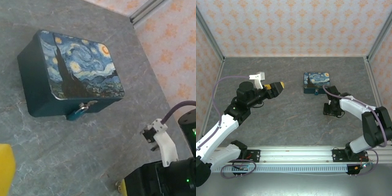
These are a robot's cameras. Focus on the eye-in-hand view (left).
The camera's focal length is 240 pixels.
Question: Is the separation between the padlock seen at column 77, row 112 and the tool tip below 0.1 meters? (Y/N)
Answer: N

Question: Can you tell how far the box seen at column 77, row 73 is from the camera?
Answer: around 0.408 meters

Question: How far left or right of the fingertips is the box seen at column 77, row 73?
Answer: 0.078 meters to the left

